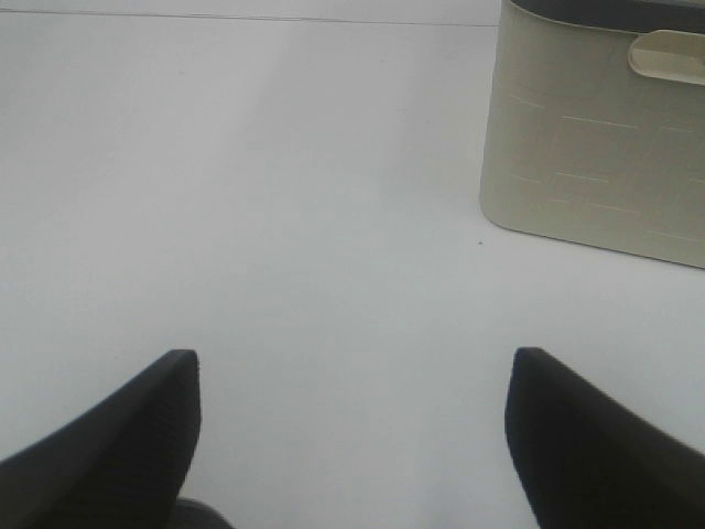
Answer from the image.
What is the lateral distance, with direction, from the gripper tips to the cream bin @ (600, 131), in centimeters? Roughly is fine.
right: 16
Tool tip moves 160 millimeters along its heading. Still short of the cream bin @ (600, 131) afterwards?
Yep
